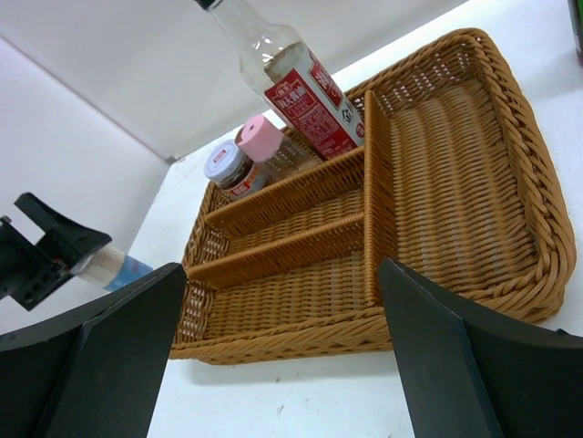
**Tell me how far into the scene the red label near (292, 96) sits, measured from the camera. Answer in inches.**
12.7 in.

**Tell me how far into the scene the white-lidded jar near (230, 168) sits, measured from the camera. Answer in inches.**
17.3 in.

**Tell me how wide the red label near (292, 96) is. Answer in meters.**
0.034 m.

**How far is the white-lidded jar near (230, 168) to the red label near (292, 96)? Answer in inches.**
5.8 in.

